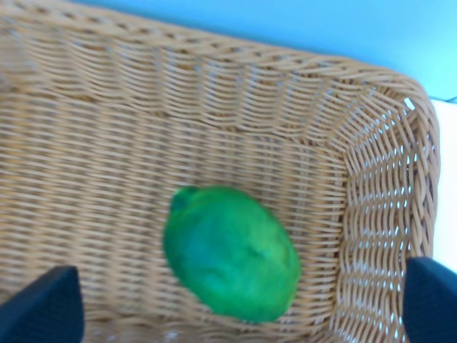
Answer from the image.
Question: Tell me the along-axis distance from the gripper's tips to the tan basket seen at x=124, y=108. Give it in mm.
Answer: 217

Question: how far sideways is the tan basket from the tool tip
Give it in mm. Count right as positive.
Answer: -74

